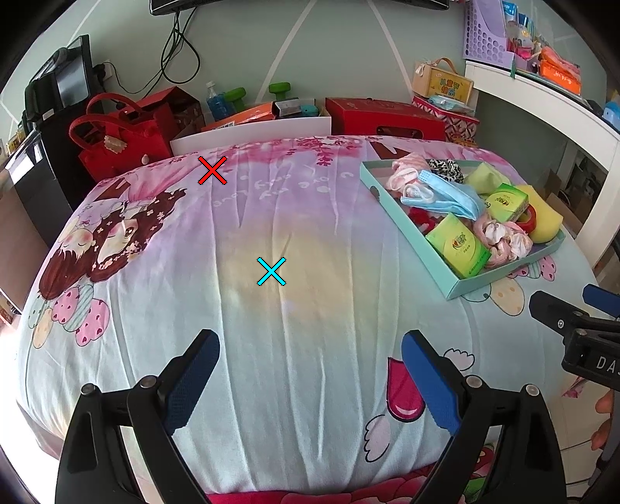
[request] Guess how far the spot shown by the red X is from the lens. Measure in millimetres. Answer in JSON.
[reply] {"estimate_mm": 381}
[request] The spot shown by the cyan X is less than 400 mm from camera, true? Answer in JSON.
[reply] {"estimate": true}
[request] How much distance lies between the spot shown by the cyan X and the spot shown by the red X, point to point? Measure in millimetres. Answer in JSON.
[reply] {"estimate_mm": 275}
